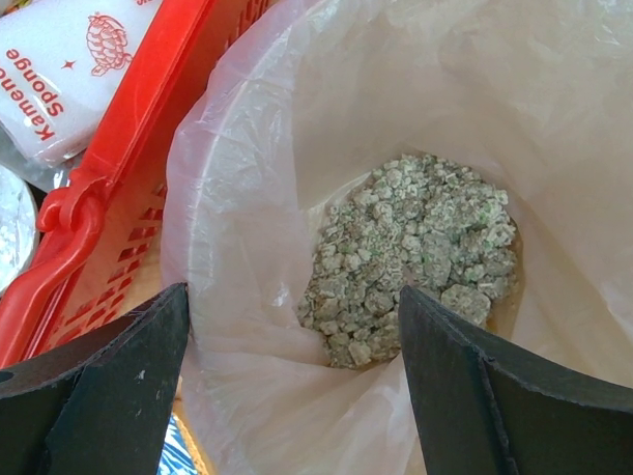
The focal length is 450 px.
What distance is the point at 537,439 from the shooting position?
0.07 m

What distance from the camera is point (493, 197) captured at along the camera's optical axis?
0.33m

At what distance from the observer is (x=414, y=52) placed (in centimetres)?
22.2

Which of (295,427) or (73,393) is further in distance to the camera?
(295,427)

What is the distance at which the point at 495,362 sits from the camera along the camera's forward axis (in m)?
0.09

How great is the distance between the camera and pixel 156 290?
0.38 meters

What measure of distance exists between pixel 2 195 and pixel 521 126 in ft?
1.02

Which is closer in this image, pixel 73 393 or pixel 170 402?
pixel 73 393

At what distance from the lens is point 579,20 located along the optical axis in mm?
182

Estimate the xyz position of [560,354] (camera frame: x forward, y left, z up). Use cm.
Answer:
(25.4, -13.6, -6.5)

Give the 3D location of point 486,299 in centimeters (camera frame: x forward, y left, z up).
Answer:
(33.4, -12.4, -4.5)

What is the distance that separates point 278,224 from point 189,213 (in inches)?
1.93

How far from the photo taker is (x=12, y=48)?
0.707ft

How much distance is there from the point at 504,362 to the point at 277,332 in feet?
0.43

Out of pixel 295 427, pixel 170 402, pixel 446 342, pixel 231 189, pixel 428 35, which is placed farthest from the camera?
pixel 428 35

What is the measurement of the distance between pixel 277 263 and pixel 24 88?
0.507 ft

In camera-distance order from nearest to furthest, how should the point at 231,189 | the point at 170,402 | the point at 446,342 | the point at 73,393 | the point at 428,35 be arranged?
the point at 73,393
the point at 446,342
the point at 170,402
the point at 231,189
the point at 428,35

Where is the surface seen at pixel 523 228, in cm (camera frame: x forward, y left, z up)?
(32.1, -14.5, 0.6)

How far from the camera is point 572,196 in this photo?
0.862 feet

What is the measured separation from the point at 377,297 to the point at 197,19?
0.813 feet

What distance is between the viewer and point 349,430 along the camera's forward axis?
185 millimetres

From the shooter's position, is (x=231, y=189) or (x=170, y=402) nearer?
(x=170, y=402)

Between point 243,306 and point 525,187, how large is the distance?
0.22 m
